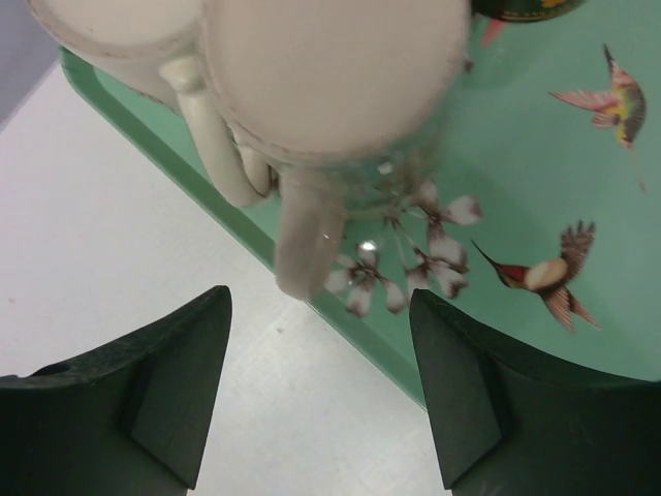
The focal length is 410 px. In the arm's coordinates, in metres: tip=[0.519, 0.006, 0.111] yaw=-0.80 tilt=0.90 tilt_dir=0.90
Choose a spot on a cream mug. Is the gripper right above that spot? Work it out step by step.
Cream mug: at (331, 71)
Where the gripper would land: (348, 280)
Error right in the image ≈ 0.010 m (measured parallel to the ground, though from here the point appears left of the landing spot)
Error up in the image ≈ 0.064 m
Image right, in the arm's axes = (cos(yaw), sin(yaw)) = (cos(-0.80), sin(-0.80)) = (0.697, -0.717)
Image up, in the arm's axes = (-sin(yaw), cos(yaw)) = (0.717, 0.697)
Move = error right · image right + error up · image up = 0.010 · (0.697, -0.717) + 0.064 · (0.717, 0.697) = (0.053, 0.037) m
Target = tip + move = (0.519, 0.006) + (0.053, 0.037) = (0.572, 0.043) m
Length of the move = √(0.053² + 0.037²) = 0.065 m
Lined up (within 0.02 m)? 0.065 ≥ 0.02, so no
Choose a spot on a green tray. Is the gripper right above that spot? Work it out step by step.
Green tray: at (537, 331)
Where the gripper would land: (348, 280)
Error right in the image ≈ 0.109 m
Error up in the image ≈ -0.027 m
Image right, in the arm's axes = (cos(yaw), sin(yaw)) = (cos(-0.80), sin(-0.80)) = (0.697, -0.717)
Image up, in the arm's axes = (-sin(yaw), cos(yaw)) = (0.717, 0.697)
Move = error right · image right + error up · image up = 0.109 · (0.697, -0.717) + (-0.027) · (0.717, 0.697) = (0.057, -0.097) m
Target = tip + move = (0.519, 0.006) + (0.057, -0.097) = (0.576, -0.091) m
Length of the move = √(0.057² + (-0.097)²) = 0.113 m
Lined up (within 0.02 m)? 0.113 ≥ 0.02, so no
